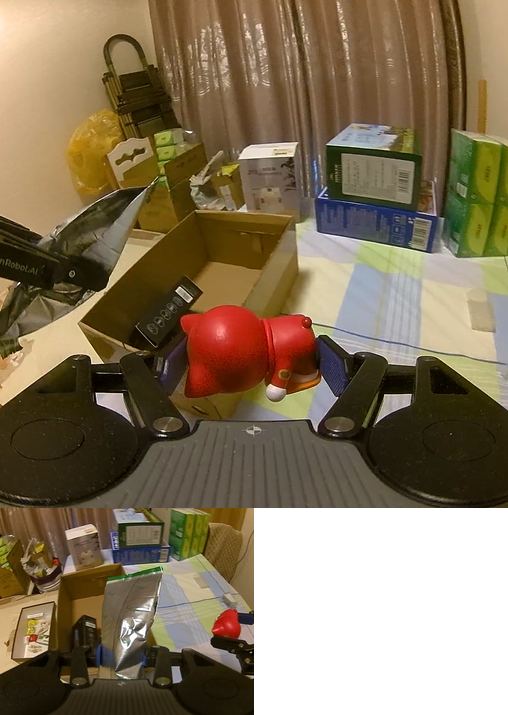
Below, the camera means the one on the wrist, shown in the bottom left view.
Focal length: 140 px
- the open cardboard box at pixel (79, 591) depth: 50.6 cm
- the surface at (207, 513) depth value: 55.0 cm
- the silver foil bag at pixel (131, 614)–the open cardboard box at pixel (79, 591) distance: 42.8 cm
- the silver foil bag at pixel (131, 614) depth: 12.5 cm
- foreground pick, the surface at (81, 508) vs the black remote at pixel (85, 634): the black remote at pixel (85, 634)
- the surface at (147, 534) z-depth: 54.7 cm
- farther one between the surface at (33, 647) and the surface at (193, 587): the surface at (33, 647)
